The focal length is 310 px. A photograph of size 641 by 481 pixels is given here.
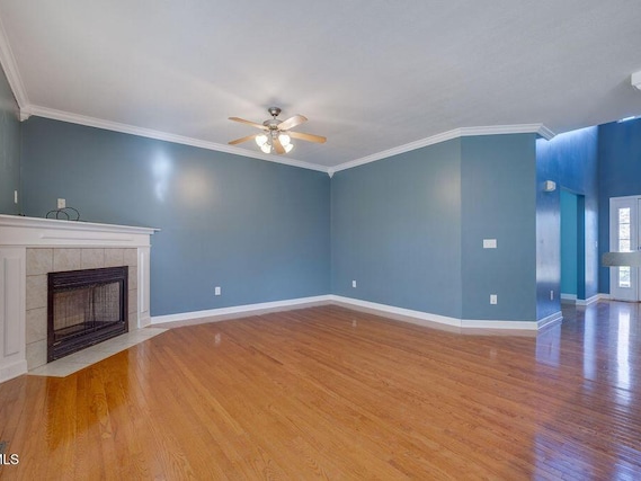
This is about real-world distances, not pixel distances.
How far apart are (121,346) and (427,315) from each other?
3.96m

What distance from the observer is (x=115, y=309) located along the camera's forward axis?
3.79m

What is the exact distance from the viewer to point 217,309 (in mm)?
4802

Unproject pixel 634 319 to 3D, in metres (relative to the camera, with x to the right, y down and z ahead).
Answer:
(4.74, 1.19, 4.76)

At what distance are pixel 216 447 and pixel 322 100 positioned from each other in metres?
3.15

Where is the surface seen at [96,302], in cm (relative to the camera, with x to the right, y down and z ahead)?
(-260, 72, 359)

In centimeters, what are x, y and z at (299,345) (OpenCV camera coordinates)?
(-24, 119, 353)

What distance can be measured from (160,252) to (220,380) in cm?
241

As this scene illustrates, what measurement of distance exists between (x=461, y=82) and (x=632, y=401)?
9.49 feet

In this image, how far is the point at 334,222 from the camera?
6.25m

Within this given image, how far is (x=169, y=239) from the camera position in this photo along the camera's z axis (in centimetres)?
439

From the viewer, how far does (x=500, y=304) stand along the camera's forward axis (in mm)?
4206

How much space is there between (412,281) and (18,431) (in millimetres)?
4453

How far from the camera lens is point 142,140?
4177mm

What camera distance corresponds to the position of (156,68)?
8.91 feet

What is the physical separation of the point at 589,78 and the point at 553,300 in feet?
10.0

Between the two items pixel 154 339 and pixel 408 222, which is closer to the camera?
pixel 154 339

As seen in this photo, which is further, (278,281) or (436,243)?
(278,281)

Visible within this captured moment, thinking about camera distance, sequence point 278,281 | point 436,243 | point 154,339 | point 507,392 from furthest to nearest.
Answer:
point 278,281 → point 436,243 → point 154,339 → point 507,392

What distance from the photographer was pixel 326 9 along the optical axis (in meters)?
2.04

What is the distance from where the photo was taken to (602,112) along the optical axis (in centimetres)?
362

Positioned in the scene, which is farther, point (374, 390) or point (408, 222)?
point (408, 222)

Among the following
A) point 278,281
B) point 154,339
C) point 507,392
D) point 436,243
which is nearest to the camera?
point 507,392
